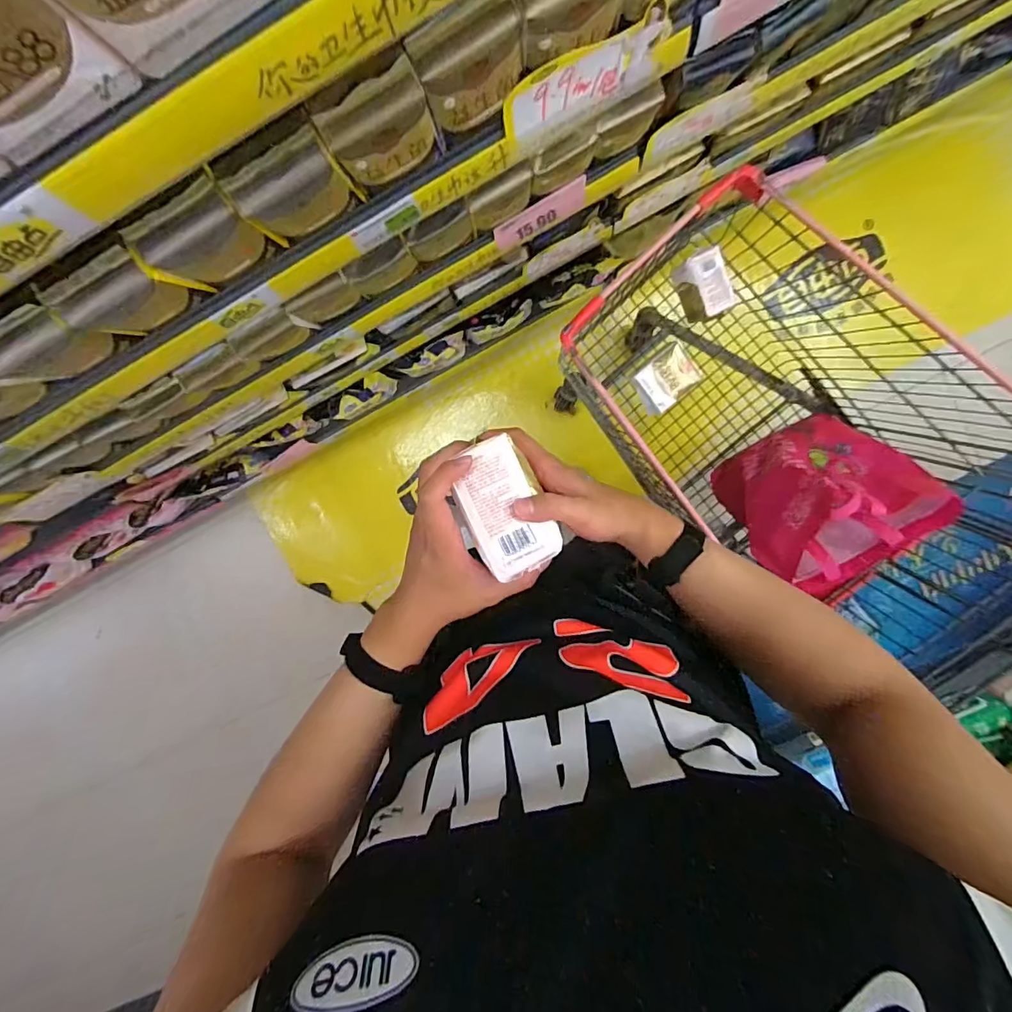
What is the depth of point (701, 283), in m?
0.86
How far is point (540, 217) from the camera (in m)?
0.74
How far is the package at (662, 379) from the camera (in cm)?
94.5
